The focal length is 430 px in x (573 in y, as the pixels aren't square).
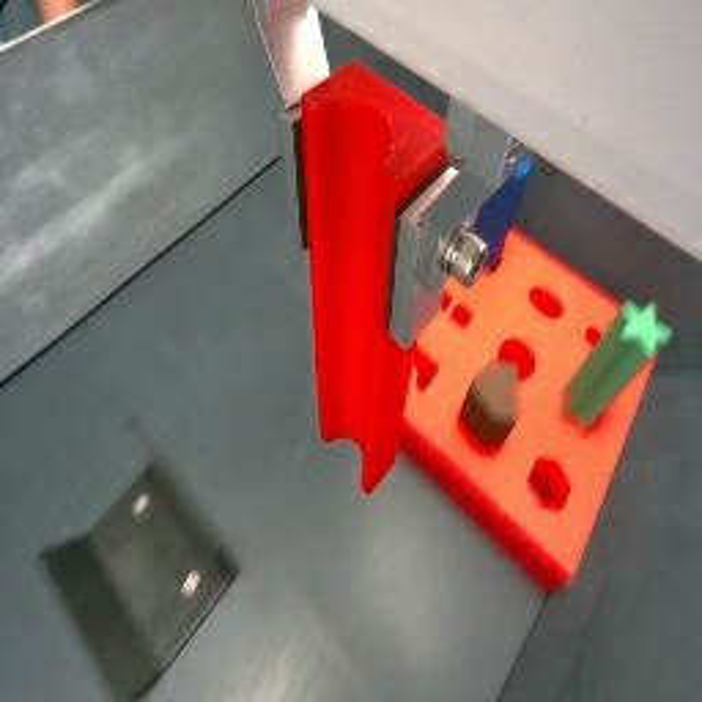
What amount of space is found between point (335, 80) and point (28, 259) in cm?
45.8

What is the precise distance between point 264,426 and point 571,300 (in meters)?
0.34

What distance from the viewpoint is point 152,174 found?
1.684 feet

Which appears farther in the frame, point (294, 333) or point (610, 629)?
point (294, 333)

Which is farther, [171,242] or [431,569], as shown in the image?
[171,242]

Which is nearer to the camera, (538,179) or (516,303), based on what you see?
(516,303)

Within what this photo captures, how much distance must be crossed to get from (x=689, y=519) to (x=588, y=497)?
0.07 meters

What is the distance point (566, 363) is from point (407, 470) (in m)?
0.17

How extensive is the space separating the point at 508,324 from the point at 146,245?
418 millimetres

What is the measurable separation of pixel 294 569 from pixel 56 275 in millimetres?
352

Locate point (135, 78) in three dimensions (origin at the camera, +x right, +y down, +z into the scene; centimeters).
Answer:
(-24.6, -24.3, 50.4)

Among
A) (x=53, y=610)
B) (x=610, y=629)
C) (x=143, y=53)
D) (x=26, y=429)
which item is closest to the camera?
(x=610, y=629)

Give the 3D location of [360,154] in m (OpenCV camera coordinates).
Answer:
(0.006, -0.048, 0.140)

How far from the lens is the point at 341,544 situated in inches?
15.37

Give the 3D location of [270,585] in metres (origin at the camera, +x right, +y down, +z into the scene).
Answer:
(-0.064, 0.155, 0.374)

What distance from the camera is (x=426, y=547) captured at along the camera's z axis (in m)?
0.39

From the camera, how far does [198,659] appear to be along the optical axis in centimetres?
34.9

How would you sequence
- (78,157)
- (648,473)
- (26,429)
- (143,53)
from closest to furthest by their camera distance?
1. (648,473)
2. (26,429)
3. (78,157)
4. (143,53)

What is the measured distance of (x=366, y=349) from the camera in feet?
0.64

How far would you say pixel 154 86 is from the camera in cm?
51.5

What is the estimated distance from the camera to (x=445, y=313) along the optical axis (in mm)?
439

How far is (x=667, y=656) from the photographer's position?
29.2cm

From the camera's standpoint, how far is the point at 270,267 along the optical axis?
1.715ft
